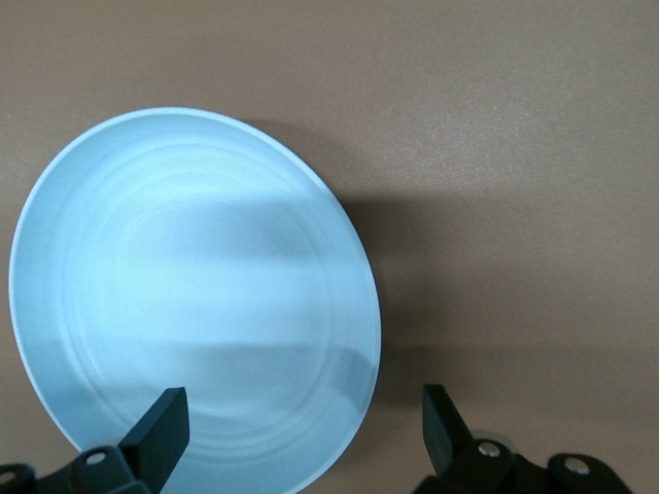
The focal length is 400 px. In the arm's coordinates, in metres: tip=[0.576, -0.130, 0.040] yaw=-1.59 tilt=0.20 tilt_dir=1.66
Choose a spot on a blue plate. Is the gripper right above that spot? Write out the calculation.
Blue plate: at (196, 298)
Where the gripper would land: (325, 357)
Offset right in the image ~ -0.070 m
Offset up in the image ~ 0.027 m
Image right, in the arm's axes = (cos(yaw), sin(yaw)) = (cos(-1.59), sin(-1.59)) = (-0.019, -1.000)
Image up, in the arm's axes = (-sin(yaw), cos(yaw)) = (1.000, -0.019)
Move = offset right * image right + offset up * image up = -0.070 * (-0.019, -1.000) + 0.027 * (1.000, -0.019) = (0.028, 0.069) m
New position = tip + move = (0.576, -0.130) + (0.028, 0.069) = (0.604, -0.061) m
Length of the move = sqrt(0.028**2 + 0.069**2) = 0.074 m
Lined up (within 0.02 m)? 0.074 >= 0.02, so no
